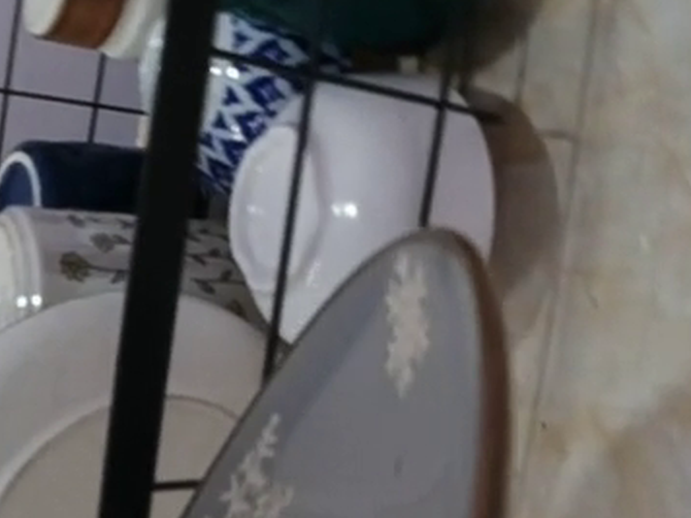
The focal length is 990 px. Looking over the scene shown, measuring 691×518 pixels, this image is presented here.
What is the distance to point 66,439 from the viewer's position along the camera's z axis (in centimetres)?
32.3

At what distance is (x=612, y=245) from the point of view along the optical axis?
31.6cm

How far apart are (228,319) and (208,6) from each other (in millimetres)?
173

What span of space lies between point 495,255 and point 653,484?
10.2cm

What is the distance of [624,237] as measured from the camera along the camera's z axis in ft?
1.024

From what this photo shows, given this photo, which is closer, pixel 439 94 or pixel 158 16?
pixel 439 94

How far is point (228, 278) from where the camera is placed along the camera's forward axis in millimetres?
411

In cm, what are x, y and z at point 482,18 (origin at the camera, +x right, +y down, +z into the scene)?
(5.3, -9.2, 37.2)

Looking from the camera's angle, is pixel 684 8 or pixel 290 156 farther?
pixel 290 156

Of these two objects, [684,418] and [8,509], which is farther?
[8,509]

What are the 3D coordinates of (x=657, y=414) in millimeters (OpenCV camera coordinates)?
(95, 48, 297)

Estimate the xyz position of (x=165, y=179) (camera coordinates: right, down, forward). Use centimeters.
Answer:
(-4.4, -1.9, 23.9)

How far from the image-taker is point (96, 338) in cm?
33.7

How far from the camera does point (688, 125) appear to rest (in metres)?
0.295

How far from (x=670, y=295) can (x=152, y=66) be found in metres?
0.245

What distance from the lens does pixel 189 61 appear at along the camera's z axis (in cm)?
23.9

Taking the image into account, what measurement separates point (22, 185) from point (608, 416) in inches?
11.70

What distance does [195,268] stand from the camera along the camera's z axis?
0.405 m

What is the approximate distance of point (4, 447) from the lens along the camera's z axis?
1.021 ft

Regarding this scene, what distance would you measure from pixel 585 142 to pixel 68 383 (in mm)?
191

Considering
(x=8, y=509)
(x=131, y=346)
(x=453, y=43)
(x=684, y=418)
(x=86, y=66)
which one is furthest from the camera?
(x=86, y=66)

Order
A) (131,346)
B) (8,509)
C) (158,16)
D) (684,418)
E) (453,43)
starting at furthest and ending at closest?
1. (158,16)
2. (453,43)
3. (8,509)
4. (684,418)
5. (131,346)

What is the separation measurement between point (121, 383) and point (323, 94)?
13.6cm
